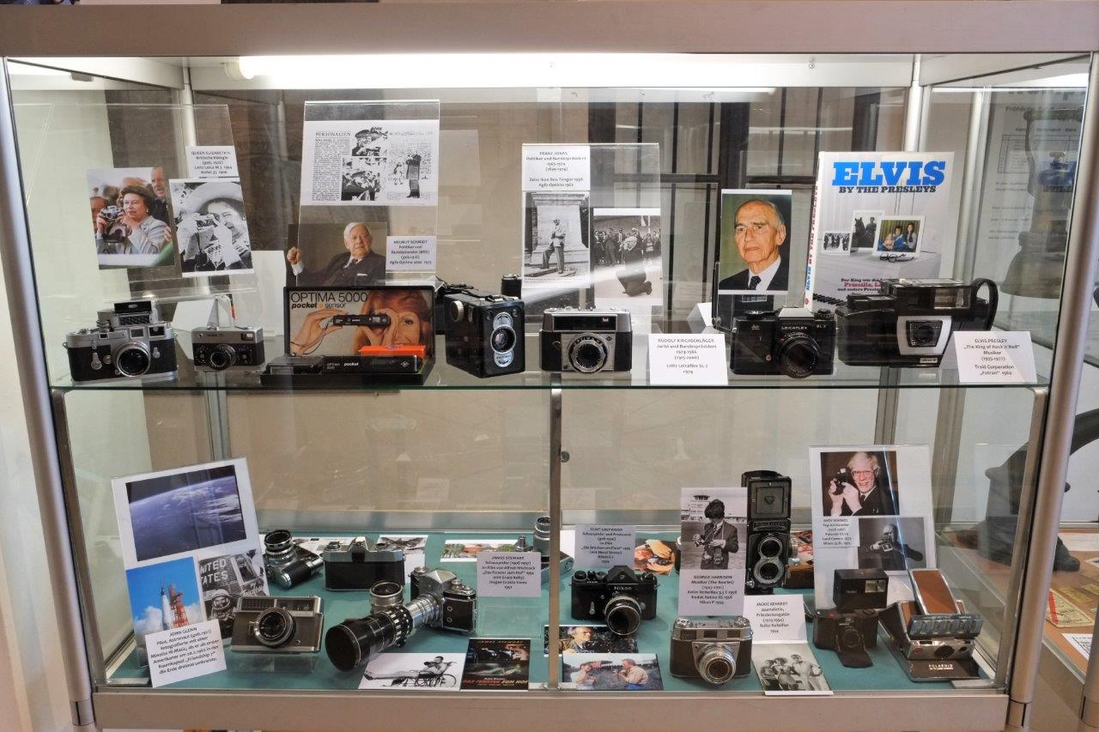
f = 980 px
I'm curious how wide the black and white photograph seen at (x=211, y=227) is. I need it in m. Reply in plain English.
0.09 m wide.

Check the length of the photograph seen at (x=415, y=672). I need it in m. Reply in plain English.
0.12 m, roughly.

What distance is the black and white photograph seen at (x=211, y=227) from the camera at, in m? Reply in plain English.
Roughly 1.26 m from the viewpoint.

